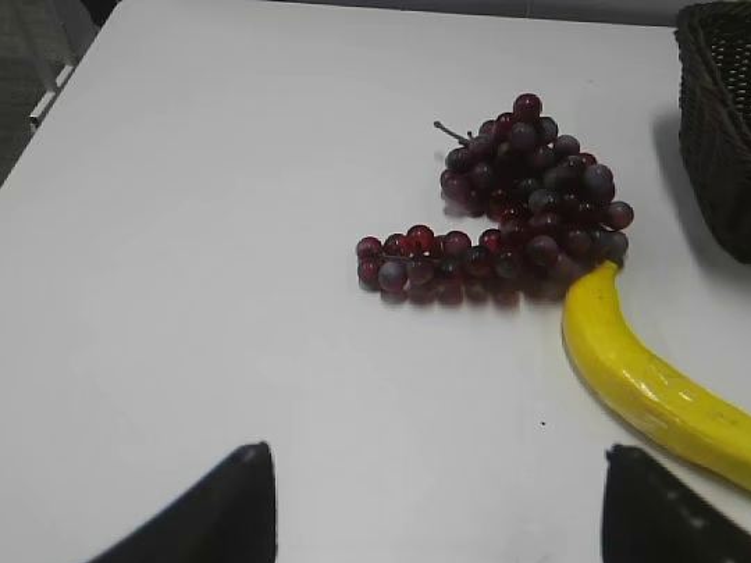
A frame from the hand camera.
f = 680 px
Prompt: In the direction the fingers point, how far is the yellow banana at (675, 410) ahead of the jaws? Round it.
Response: 22 cm

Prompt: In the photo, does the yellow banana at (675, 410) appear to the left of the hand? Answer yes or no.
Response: No

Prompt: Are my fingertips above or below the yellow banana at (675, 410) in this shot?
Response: Below

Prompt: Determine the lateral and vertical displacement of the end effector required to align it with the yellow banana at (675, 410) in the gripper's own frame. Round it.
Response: 13 cm to the right, 10 cm down

